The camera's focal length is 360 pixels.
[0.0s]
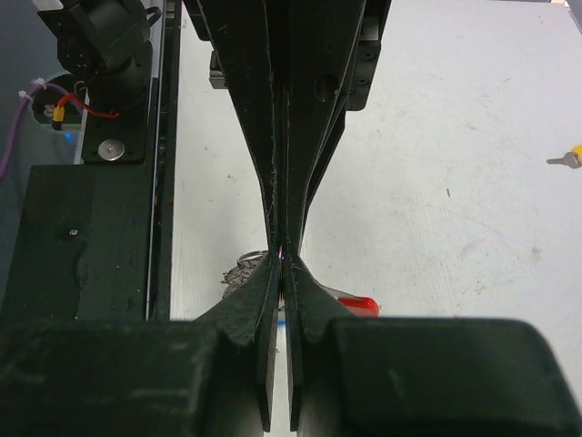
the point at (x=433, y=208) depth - 0.45 metres.
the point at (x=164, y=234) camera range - 0.40 metres.
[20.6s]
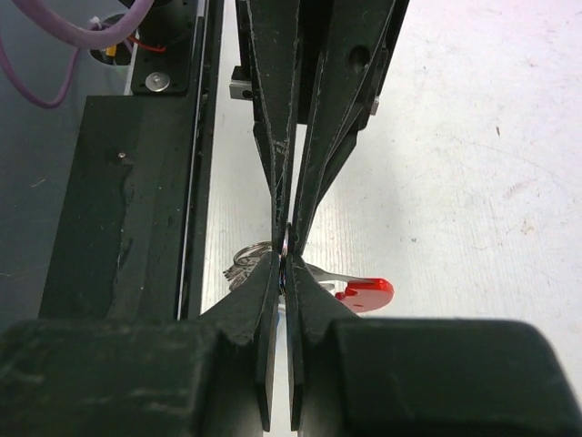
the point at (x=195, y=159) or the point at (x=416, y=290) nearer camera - The point at (x=416, y=290).
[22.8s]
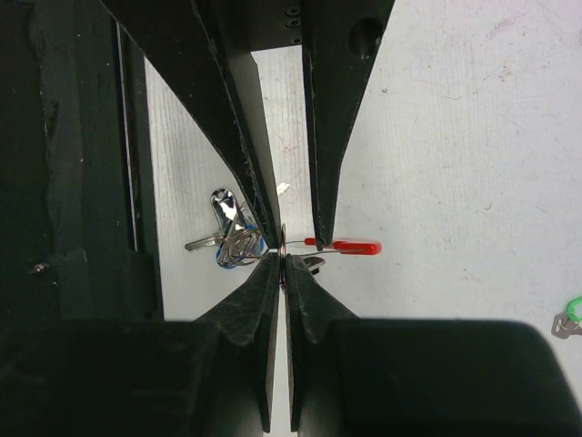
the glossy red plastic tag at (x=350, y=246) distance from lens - 0.19 metres.
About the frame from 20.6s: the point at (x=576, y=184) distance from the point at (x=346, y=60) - 0.42 metres.
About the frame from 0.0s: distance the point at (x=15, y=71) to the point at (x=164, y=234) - 0.30 metres.
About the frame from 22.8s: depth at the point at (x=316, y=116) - 0.10 metres.
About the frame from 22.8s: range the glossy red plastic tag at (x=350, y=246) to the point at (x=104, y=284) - 0.24 metres.
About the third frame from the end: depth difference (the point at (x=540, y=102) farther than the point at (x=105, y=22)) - 0.22 metres.
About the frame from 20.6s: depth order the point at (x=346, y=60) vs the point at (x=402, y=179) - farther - The point at (x=402, y=179).
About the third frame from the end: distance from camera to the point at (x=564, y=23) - 0.64 metres.
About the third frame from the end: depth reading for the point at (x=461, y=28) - 0.60 metres.
